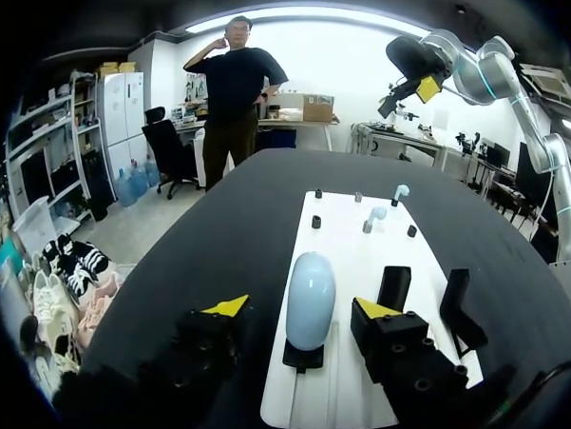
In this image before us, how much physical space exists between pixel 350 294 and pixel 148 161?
314.7cm

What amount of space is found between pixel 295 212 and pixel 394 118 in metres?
2.661

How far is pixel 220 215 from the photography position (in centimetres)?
27.3

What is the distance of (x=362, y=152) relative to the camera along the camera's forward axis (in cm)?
232.6

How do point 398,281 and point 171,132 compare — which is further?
point 171,132

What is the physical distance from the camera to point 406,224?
0.233 m

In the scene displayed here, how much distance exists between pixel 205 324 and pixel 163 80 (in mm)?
3972

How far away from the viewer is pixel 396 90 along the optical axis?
275 mm

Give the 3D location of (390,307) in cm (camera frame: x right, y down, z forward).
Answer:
(6.8, 6.1, 10.7)

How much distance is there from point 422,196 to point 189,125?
3.197 meters

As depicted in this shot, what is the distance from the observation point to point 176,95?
280.7 cm

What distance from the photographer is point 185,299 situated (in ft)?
0.495

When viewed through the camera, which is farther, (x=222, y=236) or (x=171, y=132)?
(x=171, y=132)

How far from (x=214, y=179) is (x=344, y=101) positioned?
2.198 metres

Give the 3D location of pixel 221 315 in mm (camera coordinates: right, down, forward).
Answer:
(-31, 47, 83)

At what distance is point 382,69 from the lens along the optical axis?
2.110 metres

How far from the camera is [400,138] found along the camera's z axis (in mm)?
1832

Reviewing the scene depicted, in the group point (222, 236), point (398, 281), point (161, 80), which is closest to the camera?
point (398, 281)

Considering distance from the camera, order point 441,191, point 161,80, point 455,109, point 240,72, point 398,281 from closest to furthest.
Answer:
point 398,281 → point 441,191 → point 240,72 → point 455,109 → point 161,80

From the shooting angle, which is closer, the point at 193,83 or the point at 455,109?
the point at 455,109

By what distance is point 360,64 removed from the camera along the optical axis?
2.157 metres

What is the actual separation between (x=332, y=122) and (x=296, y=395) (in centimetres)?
250.8

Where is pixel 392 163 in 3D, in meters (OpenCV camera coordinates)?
(0.336, -0.168, 0.557)
